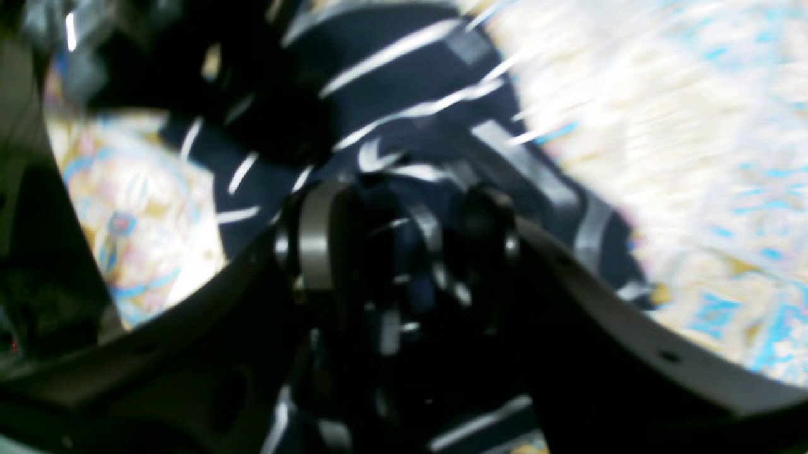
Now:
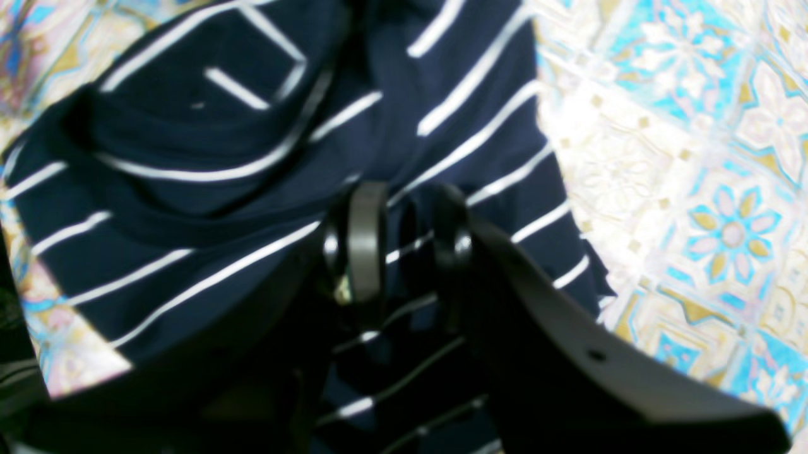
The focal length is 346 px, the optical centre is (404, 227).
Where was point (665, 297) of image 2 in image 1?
[706, 254]
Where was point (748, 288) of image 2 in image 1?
[785, 241]
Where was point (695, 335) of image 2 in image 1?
[735, 289]
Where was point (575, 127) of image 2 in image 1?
[618, 89]
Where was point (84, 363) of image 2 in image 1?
hidden
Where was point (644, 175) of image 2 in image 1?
[687, 134]
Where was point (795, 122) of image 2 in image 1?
out of view
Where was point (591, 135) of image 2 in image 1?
[634, 96]
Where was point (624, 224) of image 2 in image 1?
[666, 185]
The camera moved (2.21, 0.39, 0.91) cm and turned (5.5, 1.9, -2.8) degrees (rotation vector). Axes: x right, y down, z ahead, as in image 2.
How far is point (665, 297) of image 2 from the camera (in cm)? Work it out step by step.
Same point in image 1: (706, 254)
Lens distortion: small
With the camera's turn undone = (706, 254) rotated by (-5.5, -1.9, 2.8) degrees = (688, 301)
Disparity in x = 688 - 665 = 23 px
Pixels from centre = 688 - 404 = 284 px
Depth = (focal length × move right - pixels from centre × move ahead) / disparity = (346 × 2.21 - 284 × 0.91) / 23 = (764.66 - 258.44) / 23 = 506.22 / 23 = 22.0 cm
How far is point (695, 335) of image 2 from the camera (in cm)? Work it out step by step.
Same point in image 1: (735, 289)
Lens distortion: small
With the camera's turn undone = (735, 289) rotated by (-5.5, -1.9, 2.8) degrees = (717, 337)
Disparity in x = 717 - 695 = 22 px
Pixels from centre = 717 - 404 = 313 px
Depth = (focal length × move right - pixels from centre × move ahead) / disparity = (346 × 2.21 - 313 × 0.91) / 22 = (764.66 - 284.83) / 22 = 479.83 / 22 = 21.8 cm
